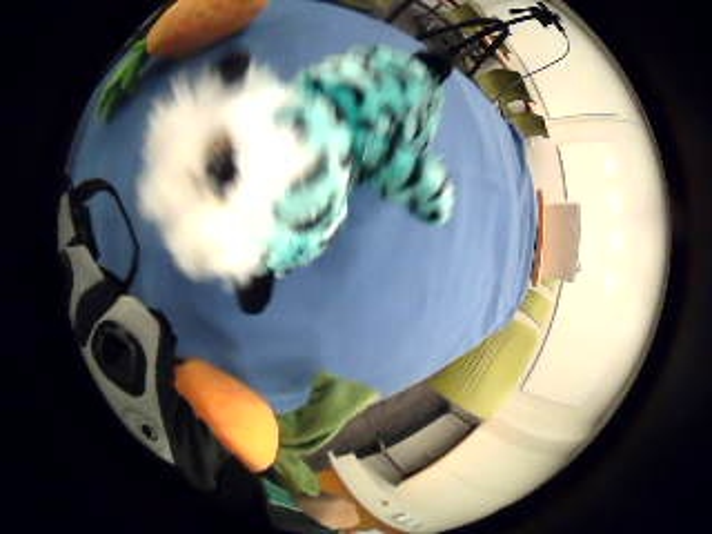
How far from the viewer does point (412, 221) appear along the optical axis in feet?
0.443

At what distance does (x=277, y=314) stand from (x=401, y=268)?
9.7 centimetres

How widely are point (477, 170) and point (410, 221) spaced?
0.482 ft

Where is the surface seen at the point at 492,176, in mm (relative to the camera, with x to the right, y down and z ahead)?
(201, -123, 198)

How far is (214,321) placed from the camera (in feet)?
0.262

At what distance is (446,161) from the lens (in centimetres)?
14.9

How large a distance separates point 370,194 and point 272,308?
0.101 meters

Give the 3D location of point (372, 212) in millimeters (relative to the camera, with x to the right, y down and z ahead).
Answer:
(8, -32, 118)

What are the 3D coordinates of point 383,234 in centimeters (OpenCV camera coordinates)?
(1.7, -1.6, 12.4)

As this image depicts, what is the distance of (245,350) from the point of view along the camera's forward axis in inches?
3.52

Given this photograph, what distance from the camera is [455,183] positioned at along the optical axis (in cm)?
15.8

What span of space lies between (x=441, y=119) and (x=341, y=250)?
0.188 metres

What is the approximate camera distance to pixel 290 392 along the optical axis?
4.11 inches

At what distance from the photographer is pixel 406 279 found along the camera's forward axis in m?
0.136

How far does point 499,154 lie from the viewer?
0.685 feet

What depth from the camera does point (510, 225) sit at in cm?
24.3

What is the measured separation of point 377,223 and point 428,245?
0.056 m

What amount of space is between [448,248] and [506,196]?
205 millimetres
